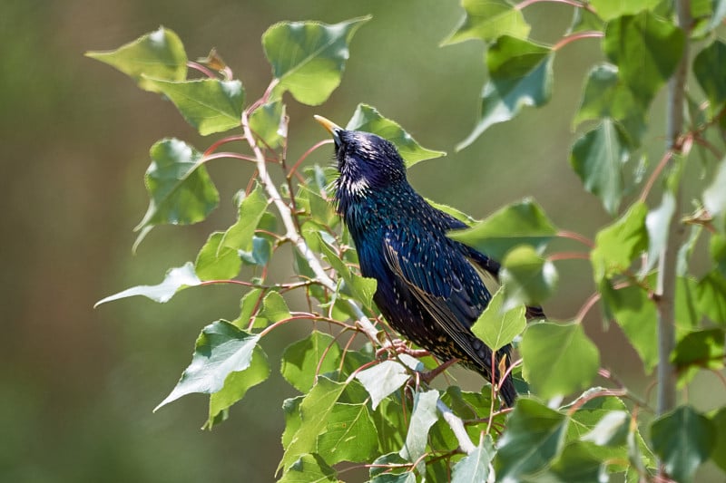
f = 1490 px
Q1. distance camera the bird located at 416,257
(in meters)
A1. Roughly 1.01 meters from the viewpoint.

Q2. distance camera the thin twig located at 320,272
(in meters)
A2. Roughly 0.90 meters from the viewpoint.

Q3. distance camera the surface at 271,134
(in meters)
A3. Roughly 0.89 meters from the viewpoint.

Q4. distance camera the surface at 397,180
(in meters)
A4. Roughly 1.04 meters from the viewpoint.

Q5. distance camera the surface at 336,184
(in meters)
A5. Roughly 1.04 meters from the viewpoint.

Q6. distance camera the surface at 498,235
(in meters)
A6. Roughly 0.60 meters from the viewpoint.

